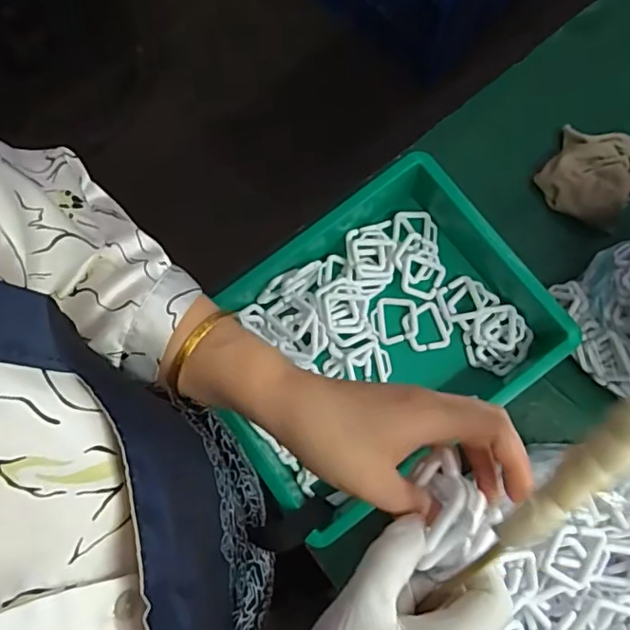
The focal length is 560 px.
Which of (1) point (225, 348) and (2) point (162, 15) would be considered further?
(2) point (162, 15)

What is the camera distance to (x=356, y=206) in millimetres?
604

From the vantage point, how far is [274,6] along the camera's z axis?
1688mm

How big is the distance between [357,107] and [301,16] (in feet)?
1.010

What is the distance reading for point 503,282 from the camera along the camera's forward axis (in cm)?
62.9

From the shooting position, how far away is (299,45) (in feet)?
5.630

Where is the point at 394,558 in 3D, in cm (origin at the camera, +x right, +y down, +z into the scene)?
(4.1, 12.5, 28.6)

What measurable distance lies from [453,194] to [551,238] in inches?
6.15

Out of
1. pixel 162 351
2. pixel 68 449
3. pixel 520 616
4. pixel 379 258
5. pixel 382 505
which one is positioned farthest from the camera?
pixel 379 258

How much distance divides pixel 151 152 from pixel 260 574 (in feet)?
5.130

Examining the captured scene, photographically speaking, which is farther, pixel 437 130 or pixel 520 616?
pixel 437 130

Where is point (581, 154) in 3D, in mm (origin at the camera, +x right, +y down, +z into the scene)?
(316, -191, 665)

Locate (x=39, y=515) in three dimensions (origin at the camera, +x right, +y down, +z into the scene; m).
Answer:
(-0.104, 0.076, 0.212)

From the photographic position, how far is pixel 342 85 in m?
1.730

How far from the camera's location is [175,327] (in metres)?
0.341

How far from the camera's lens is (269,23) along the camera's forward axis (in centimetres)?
171.5

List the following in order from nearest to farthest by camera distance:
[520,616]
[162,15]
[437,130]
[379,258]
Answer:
[520,616] < [379,258] < [437,130] < [162,15]

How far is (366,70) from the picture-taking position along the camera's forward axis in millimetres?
1692

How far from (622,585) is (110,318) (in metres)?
0.472

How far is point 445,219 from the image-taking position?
66.6 cm

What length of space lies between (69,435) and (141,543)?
5.4 cm

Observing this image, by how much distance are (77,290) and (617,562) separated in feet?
1.638
